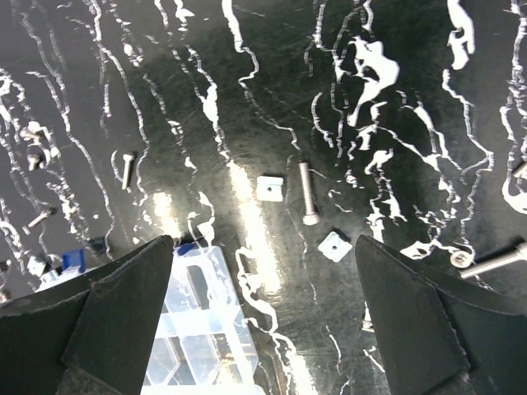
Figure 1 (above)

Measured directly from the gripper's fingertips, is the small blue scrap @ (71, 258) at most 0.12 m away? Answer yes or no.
No
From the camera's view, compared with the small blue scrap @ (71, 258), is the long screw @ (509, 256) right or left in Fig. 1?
right
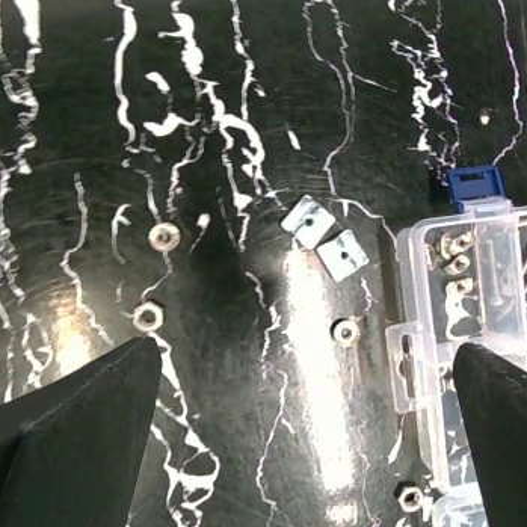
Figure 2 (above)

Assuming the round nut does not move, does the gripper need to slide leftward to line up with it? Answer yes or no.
Yes
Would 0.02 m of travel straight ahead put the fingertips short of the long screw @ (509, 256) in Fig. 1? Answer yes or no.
Yes
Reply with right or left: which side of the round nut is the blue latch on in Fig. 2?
right
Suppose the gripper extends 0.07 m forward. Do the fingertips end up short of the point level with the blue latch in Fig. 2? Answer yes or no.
Yes
